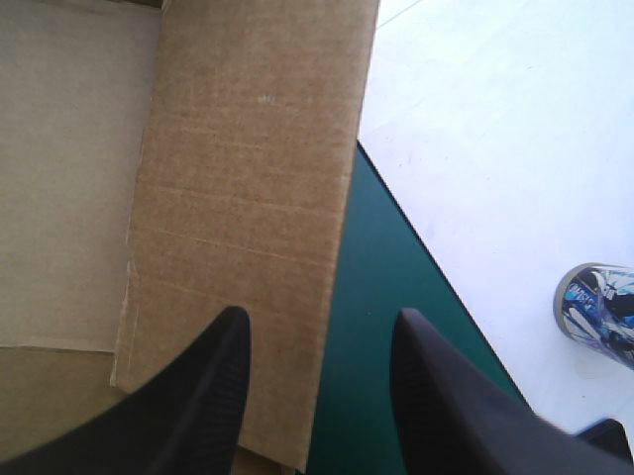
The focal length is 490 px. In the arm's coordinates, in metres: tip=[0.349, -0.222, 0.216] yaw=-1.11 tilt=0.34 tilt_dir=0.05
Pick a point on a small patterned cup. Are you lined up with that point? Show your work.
Small patterned cup: at (599, 302)
Going straight down, the gripper lands at: (279, 258)
Offset right in the image: about 0.176 m
Offset up in the image: about -0.021 m
Image right, in the arm's axes = (cos(yaw), sin(yaw)) = (cos(-1.11), sin(-1.11)) = (0.445, -0.896)
Image up, in the arm's axes = (-sin(yaw), cos(yaw)) = (0.896, 0.445)
Move = offset right * image right + offset up * image up = 0.176 * (0.445, -0.896) + (-0.021) * (0.896, 0.445) = (0.060, -0.167) m
Target = tip + move = (0.349, -0.222) + (0.060, -0.167) = (0.409, -0.389) m
Distance to move = sqrt(0.060^2 + (-0.167)^2) = 0.177 m
Lined up (within 0.02 m)? 0.177 >= 0.02, so no
